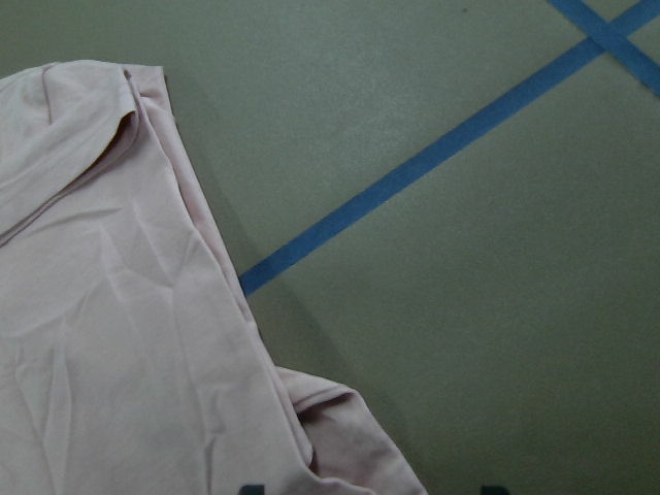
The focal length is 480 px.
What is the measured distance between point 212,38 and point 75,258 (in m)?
0.134

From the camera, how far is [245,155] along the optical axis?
227 millimetres

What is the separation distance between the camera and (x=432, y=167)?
0.201 metres

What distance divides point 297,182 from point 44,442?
0.156 metres

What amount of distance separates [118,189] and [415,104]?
0.483ft

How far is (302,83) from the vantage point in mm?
232

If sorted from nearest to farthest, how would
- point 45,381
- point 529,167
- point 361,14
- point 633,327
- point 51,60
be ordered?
1. point 633,327
2. point 529,167
3. point 45,381
4. point 361,14
5. point 51,60

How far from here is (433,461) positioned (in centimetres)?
16.7

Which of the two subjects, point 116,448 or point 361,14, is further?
point 361,14

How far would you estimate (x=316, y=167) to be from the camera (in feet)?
0.706

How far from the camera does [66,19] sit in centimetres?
29.0

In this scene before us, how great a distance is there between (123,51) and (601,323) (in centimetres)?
27.3

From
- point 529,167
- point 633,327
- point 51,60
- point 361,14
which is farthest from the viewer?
point 51,60

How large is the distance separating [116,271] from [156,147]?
0.063m

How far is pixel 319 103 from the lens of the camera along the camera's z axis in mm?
226

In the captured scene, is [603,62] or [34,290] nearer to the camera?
[603,62]

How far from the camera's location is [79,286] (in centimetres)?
22.2

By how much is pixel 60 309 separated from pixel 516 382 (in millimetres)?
199

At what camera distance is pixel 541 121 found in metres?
0.196

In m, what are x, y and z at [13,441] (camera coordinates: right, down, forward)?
(-0.139, 0.086, 0.207)

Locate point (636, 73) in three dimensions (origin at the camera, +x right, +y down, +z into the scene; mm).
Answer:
(124, -70, 193)

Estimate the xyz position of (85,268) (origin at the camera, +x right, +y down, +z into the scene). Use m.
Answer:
(-0.115, 0.011, 0.224)

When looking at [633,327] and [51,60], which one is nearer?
[633,327]
